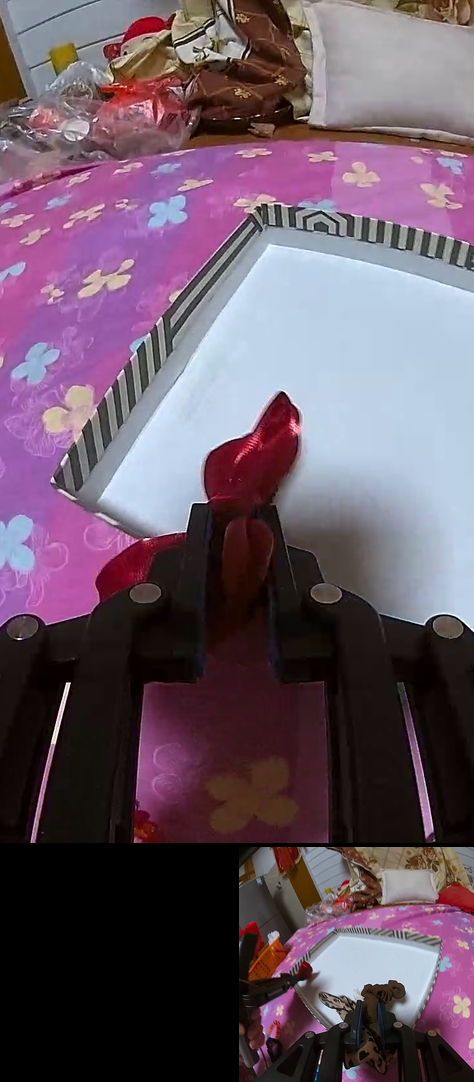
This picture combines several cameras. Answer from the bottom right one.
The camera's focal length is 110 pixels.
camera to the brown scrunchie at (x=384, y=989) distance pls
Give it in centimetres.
12.1 cm.
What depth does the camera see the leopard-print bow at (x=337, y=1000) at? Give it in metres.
0.146 m.
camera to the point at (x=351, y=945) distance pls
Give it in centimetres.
32.1 cm.
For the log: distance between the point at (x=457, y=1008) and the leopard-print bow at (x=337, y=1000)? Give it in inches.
7.0 in.
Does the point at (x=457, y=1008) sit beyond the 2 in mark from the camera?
Yes.
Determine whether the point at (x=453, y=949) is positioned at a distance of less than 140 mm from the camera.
No.
